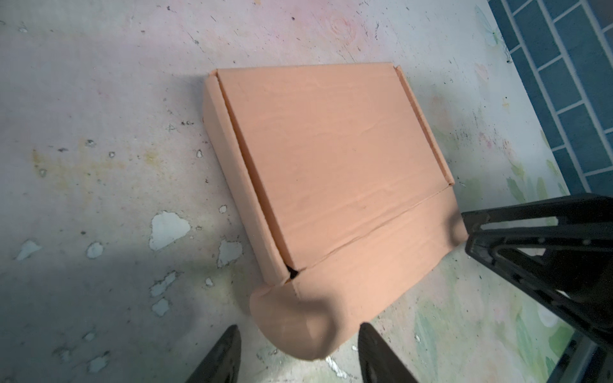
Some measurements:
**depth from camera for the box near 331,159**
126 mm.

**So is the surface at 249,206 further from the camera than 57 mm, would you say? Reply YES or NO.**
YES.

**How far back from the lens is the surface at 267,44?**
179 mm.

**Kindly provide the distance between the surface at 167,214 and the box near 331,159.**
98 mm.

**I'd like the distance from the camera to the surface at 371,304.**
116 mm.

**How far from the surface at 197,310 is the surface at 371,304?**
95 mm.

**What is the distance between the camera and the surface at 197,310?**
118 mm.

